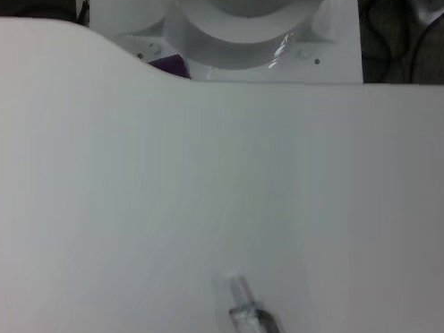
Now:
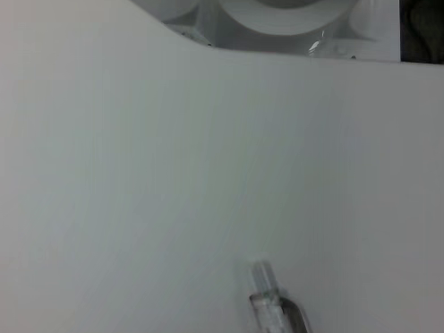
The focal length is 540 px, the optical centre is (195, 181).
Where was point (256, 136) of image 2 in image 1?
[227, 161]
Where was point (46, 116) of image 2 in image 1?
[30, 154]
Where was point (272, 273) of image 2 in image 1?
[248, 287]
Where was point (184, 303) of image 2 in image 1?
[170, 320]
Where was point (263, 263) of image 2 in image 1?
[239, 279]
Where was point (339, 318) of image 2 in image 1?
[311, 323]
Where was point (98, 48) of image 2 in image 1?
[75, 87]
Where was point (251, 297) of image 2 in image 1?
[230, 311]
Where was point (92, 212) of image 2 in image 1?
[79, 241]
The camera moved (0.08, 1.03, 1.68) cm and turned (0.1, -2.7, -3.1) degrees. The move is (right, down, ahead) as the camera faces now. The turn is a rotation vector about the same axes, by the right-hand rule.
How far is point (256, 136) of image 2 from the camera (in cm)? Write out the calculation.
In image 1: (227, 161)
Lens distortion: small
Without the rotation = (227, 161) rotated by (-0.1, 2.7, 3.1) degrees = (254, 164)
Parallax in y = 164 - 136 = 28 px
Pixels from centre = 164 - 181 = -17 px
Depth = (focal length * move down - pixels from centre * move ahead) / parallax = (540 * 1.03 - (-17) * 1.68) / 28 = (556.2 - (-28.56)) / 28 = 584.76 / 28 = 20.9 cm
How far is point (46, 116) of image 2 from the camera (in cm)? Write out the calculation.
In image 1: (30, 154)
Lens distortion: small
Without the rotation = (30, 154) rotated by (-0.1, 2.7, 3.1) degrees = (59, 147)
Parallax in y = 147 - 116 = 31 px
Pixels from centre = 147 - 181 = -34 px
Depth = (focal length * move down - pixels from centre * move ahead) / parallax = (540 * 1.03 - (-34) * 1.68) / 31 = (556.2 - (-57.12)) / 31 = 613.32 / 31 = 19.8 cm
